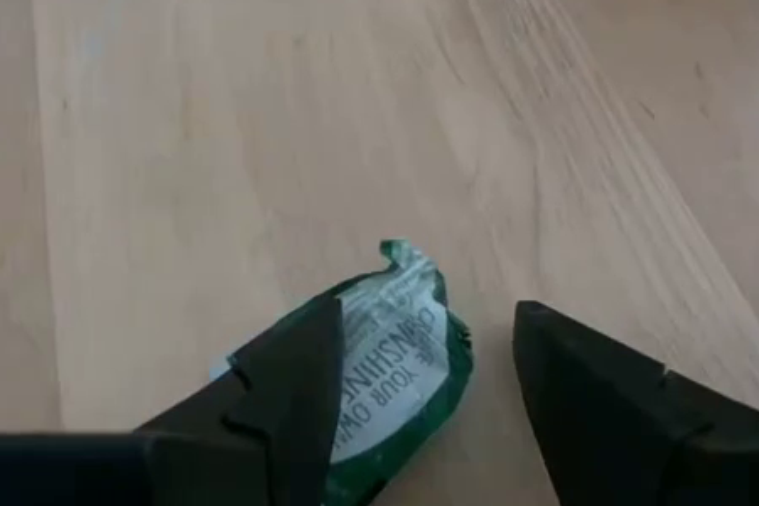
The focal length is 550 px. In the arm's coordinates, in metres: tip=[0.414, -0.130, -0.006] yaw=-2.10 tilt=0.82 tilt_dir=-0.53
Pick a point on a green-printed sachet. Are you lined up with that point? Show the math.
Green-printed sachet: pixel (397, 353)
Going straight down, the gripper lands at: (426, 321)
Offset right in the image ≈ -0.006 m
Offset up in the image ≈ -0.009 m
Image right, in the arm's axes = (cos(yaw), sin(yaw)) = (cos(-2.10), sin(-2.10)) = (-0.505, -0.863)
Image up, in the arm's axes = (-sin(yaw), cos(yaw)) = (0.863, -0.505)
Move = offset right × image right + offset up × image up = -0.006 × (-0.505, -0.863) + (-0.009) × (0.863, -0.505) = (-0.005, 0.010) m
New position = tip + move = (0.414, -0.130) + (-0.005, 0.010) = (0.409, -0.120) m
Length of the move = √((-0.005)² + 0.010²) = 0.011 m
Lined up (within 0.02 m)? 0.011 < 0.02, so yes
